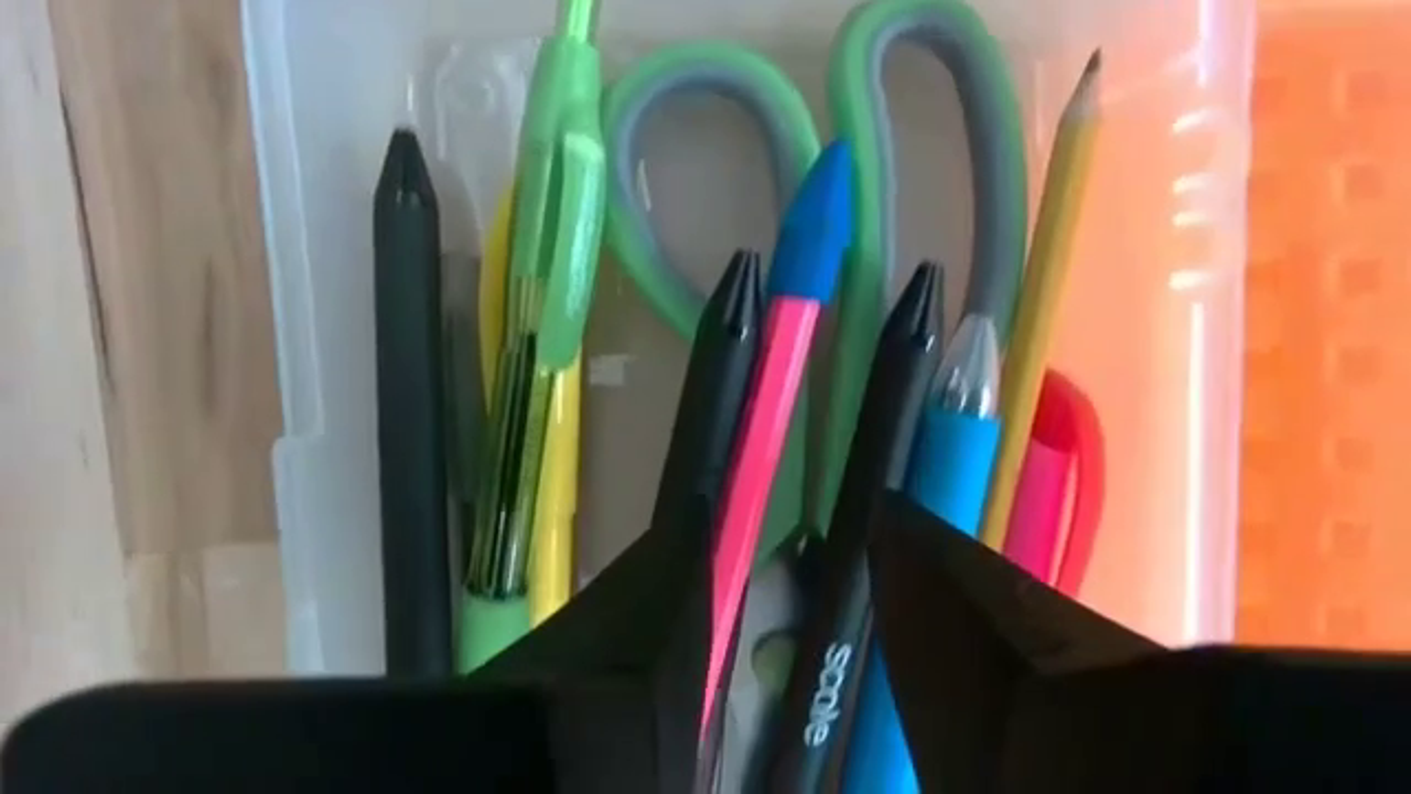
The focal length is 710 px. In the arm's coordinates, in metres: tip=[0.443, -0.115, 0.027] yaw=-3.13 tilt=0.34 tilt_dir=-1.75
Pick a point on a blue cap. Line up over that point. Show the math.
Blue cap: pixel (816, 226)
Spot straight below the gripper: (778, 509)
Gap right in the image ≈ 0.006 m
Gap up in the image ≈ 0.045 m
Image right, in the arm's axes = (cos(yaw), sin(yaw)) = (cos(-3.13), sin(-3.13)) = (-1.000, -0.012)
Image up, in the arm's axes = (-sin(yaw), cos(yaw)) = (0.012, -1.000)
Move = gap right · image right + gap up · image up = 0.006 · (-1.000, -0.012) + 0.045 · (0.012, -1.000) = (-0.005, -0.045) m
Target = tip + move = (0.443, -0.115) + (-0.005, -0.045) = (0.438, -0.160) m
Length of the move = √((-0.005)² + (-0.045)²) = 0.045 m
Lined up to begin with (within 0.02 m)? 0.045 ≥ 0.02, so no
